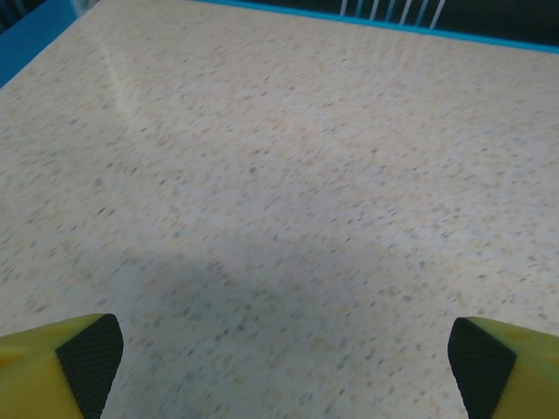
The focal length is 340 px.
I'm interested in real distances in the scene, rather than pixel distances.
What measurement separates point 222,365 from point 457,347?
0.114 m

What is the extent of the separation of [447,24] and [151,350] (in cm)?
44.9

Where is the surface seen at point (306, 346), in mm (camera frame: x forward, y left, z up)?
(173, -14, -70)

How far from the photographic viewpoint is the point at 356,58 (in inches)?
13.42

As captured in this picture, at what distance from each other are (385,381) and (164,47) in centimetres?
33.7

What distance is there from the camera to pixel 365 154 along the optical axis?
258 millimetres

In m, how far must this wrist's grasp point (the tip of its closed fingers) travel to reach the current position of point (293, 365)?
0.086

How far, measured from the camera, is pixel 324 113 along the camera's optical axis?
0.283 m

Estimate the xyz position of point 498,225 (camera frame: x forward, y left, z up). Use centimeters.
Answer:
(22.7, -14.7, -1.1)

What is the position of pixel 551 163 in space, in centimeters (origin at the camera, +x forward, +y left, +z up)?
(26.6, -21.5, 3.6)

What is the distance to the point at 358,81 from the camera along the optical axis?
0.315m

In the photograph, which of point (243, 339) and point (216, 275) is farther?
point (216, 275)

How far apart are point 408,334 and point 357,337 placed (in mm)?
28

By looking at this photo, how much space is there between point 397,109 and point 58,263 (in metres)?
0.276

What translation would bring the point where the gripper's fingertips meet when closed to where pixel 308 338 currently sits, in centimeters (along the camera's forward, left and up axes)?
(8.2, -1.4, -3.3)

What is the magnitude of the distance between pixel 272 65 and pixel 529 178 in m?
0.237

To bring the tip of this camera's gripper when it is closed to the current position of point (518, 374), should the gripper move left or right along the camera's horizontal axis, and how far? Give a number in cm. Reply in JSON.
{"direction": "right", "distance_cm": 4.7}

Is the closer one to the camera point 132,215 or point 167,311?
point 167,311

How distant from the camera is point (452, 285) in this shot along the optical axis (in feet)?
0.652

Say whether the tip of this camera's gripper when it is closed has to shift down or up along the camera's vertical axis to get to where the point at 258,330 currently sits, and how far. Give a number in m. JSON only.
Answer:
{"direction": "down", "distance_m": 0.029}

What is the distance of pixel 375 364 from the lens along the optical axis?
17.0 cm

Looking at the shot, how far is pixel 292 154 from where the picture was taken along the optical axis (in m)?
0.254

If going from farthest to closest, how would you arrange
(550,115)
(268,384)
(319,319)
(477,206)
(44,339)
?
(550,115)
(477,206)
(319,319)
(268,384)
(44,339)

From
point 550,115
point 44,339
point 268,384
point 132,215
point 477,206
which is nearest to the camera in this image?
point 44,339

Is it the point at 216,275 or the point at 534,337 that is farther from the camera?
the point at 216,275

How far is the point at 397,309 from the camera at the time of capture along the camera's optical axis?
0.187m

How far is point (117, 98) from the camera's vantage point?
28.0cm
